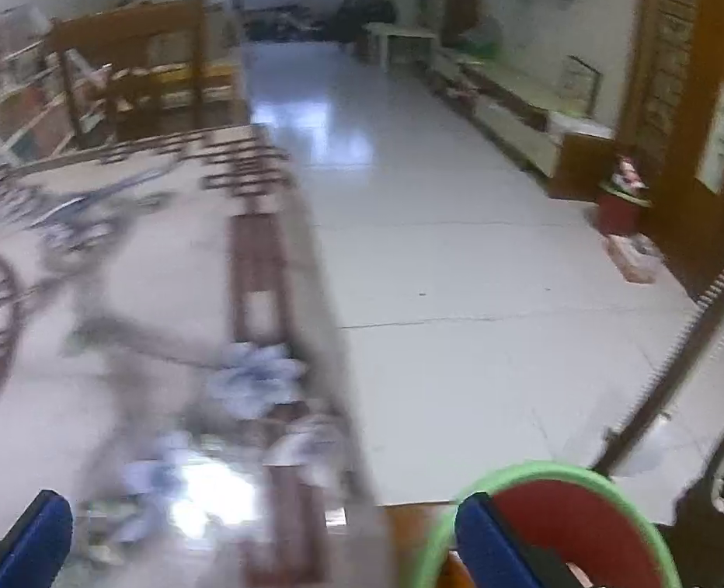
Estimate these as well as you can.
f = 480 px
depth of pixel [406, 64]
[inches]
Around 168.6 in
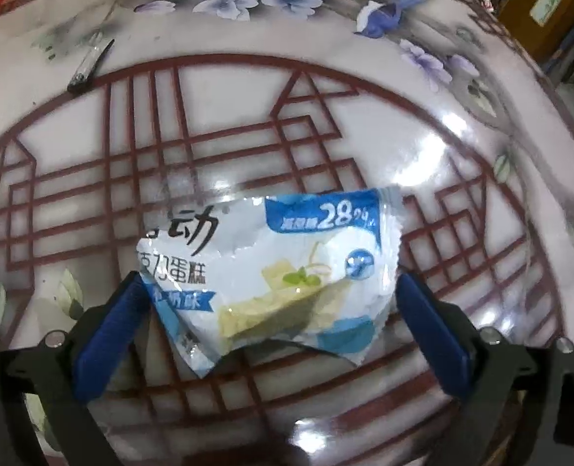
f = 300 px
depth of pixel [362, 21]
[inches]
Around 7.9 in
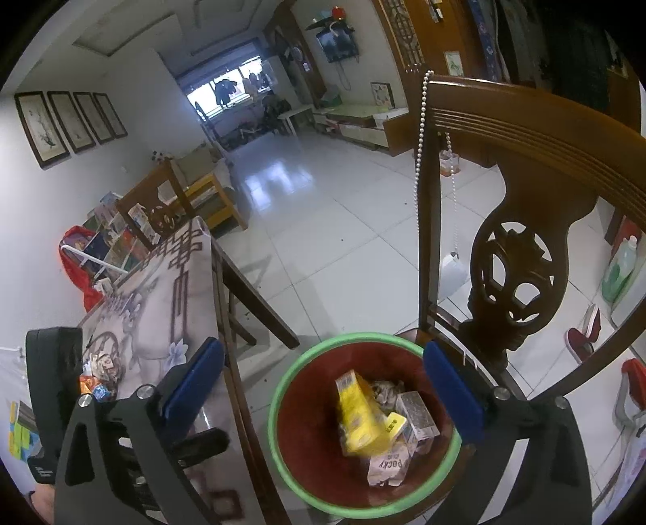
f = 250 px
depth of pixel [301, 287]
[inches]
Around 55.0 in
